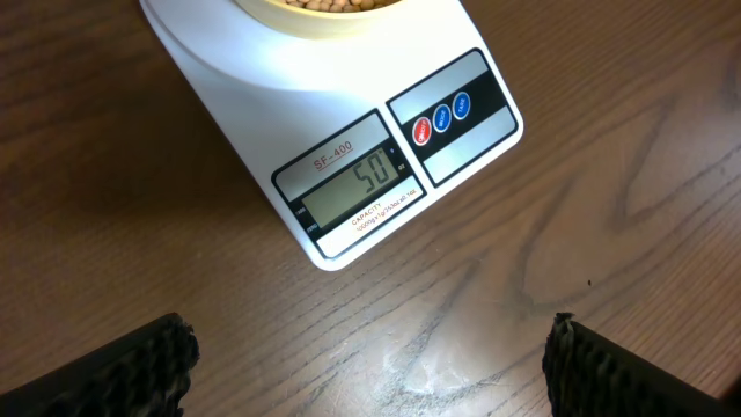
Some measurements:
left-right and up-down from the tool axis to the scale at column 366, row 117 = Left 3 millimetres, up 28 millimetres.
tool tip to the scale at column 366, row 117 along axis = 127 millimetres.
